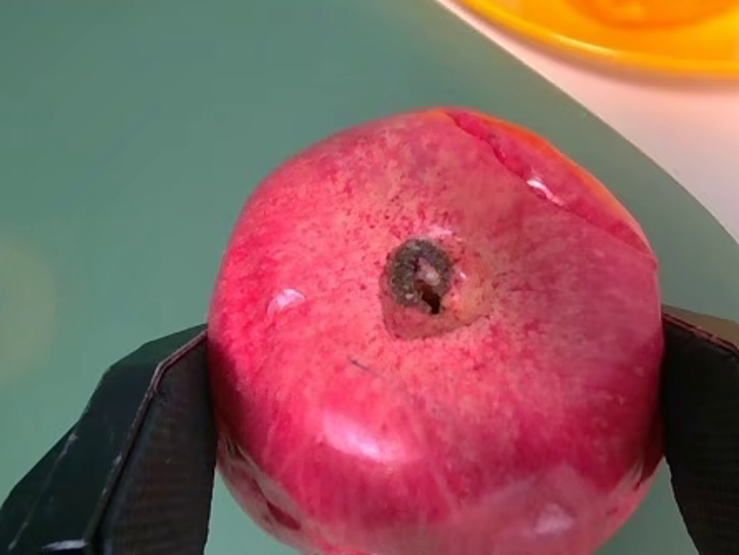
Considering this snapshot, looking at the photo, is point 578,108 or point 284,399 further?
point 578,108

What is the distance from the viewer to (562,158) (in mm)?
93

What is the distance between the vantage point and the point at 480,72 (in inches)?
7.42

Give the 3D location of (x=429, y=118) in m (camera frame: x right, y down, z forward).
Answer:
(0.008, -0.022, 0.094)

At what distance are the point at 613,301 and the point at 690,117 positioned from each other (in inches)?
4.70

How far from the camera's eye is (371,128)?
9.5 cm

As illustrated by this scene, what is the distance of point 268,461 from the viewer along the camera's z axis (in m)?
0.079

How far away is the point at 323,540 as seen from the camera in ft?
0.253

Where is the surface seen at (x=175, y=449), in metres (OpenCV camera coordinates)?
(-0.022, 0.019, 0.073)

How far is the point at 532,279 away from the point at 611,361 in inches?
0.53

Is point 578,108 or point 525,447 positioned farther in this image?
point 578,108

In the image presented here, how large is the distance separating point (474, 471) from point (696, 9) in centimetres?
16.7

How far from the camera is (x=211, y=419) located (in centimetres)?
8.7

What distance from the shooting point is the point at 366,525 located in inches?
2.91

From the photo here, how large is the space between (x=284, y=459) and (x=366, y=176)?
3.8cm

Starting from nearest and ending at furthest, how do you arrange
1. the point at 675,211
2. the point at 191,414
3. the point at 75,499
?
the point at 75,499, the point at 191,414, the point at 675,211

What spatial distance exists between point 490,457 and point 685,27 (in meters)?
0.161

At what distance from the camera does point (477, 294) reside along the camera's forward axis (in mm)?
81

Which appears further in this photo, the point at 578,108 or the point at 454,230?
the point at 578,108

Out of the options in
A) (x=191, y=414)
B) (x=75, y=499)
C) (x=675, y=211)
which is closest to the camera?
(x=75, y=499)

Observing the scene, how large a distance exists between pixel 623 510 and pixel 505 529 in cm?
1.9

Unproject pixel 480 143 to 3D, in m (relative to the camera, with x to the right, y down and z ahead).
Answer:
(0.015, -0.018, 0.090)

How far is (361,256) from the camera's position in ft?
0.276
